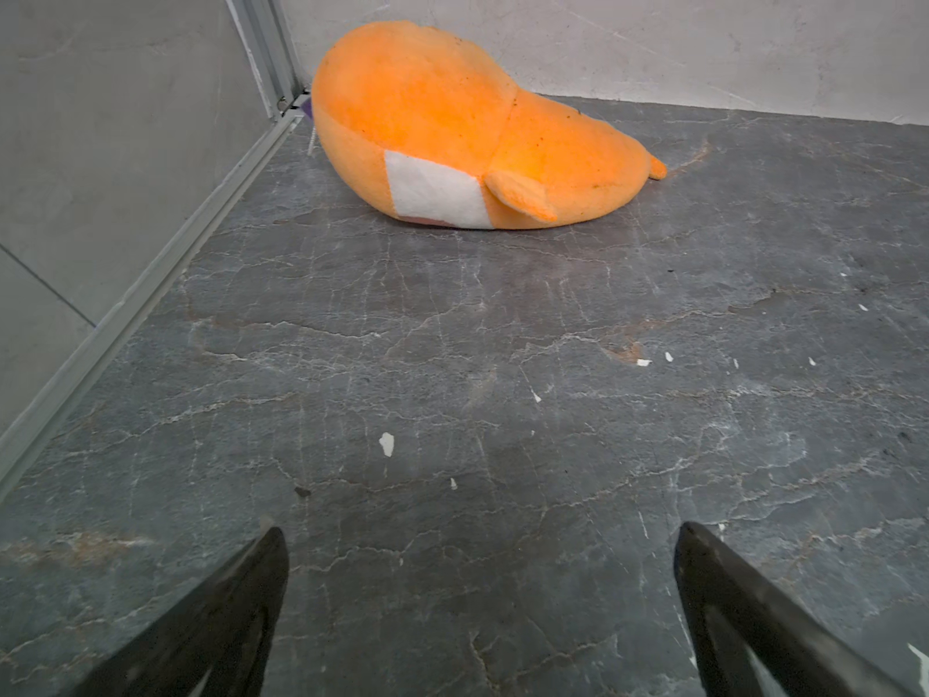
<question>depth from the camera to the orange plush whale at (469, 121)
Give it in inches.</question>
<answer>approximately 7.7 in</answer>
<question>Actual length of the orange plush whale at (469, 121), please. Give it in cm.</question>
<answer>approximately 16.4 cm</answer>
